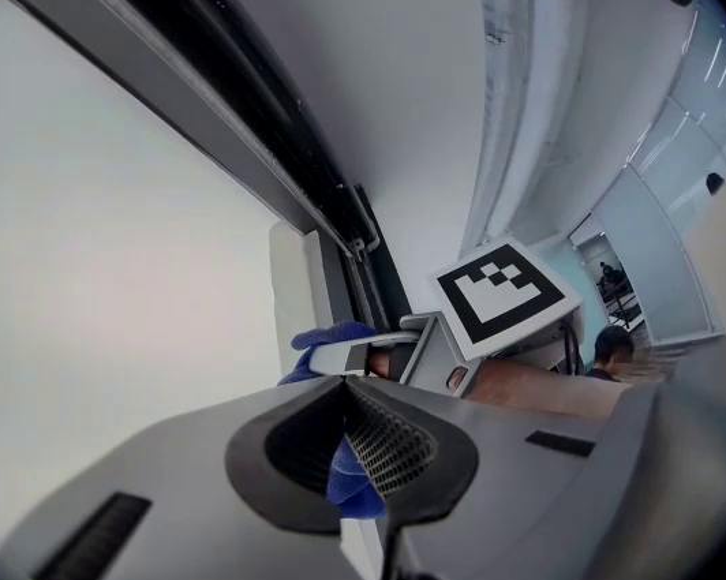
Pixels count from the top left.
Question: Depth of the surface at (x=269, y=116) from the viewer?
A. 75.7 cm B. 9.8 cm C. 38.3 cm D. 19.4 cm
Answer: B

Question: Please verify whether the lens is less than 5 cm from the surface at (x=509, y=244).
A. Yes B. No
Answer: B

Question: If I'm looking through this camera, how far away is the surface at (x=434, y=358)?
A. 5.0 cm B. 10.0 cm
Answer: B

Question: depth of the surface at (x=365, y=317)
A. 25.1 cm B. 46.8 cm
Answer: A

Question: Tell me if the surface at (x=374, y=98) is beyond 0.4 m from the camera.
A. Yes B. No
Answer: B

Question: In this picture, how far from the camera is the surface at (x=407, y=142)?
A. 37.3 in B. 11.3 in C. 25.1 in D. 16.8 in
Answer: B

